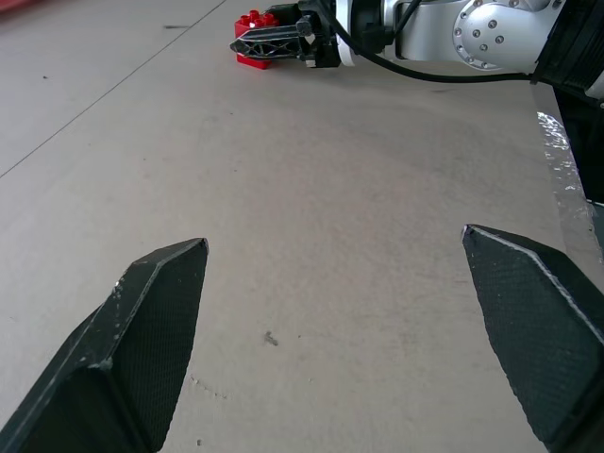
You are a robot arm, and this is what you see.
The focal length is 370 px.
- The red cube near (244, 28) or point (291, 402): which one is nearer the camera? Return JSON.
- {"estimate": "point (291, 402)"}
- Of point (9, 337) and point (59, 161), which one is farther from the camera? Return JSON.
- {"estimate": "point (59, 161)"}
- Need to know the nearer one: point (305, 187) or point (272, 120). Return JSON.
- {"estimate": "point (305, 187)"}
